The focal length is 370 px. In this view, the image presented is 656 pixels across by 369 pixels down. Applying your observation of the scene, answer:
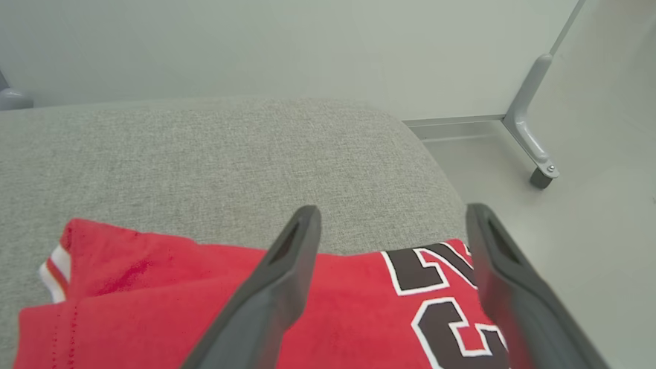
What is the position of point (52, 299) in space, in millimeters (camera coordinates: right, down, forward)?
(-123, 52, 179)

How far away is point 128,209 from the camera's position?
219 millimetres

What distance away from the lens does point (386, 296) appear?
0.567 feet

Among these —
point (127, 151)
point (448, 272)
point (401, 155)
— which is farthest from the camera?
point (401, 155)

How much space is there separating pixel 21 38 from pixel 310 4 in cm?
37.5

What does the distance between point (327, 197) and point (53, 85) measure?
0.52 meters

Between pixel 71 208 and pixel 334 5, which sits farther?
pixel 334 5

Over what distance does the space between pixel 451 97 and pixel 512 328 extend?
0.75 metres

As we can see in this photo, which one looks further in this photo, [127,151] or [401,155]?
[401,155]

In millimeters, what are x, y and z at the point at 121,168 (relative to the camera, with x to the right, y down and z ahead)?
(-125, -10, 241)

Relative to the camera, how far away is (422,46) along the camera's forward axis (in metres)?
0.64

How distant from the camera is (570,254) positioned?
0.70 meters

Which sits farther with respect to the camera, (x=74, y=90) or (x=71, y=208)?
(x=74, y=90)

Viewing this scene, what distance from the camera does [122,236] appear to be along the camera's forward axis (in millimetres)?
177

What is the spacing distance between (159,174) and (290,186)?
0.260 ft

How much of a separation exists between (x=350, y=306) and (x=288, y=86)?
0.54 m

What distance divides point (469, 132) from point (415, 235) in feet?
2.48

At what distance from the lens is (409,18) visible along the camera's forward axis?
0.60 meters

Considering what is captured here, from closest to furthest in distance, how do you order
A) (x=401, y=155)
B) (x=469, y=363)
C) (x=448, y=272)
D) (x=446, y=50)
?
(x=469, y=363) < (x=448, y=272) < (x=401, y=155) < (x=446, y=50)

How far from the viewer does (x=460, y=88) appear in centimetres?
73.5

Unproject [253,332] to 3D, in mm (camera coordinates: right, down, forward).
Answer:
(-14, 28, 72)

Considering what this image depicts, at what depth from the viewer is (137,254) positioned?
0.17m

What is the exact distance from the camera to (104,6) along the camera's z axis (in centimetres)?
49.9
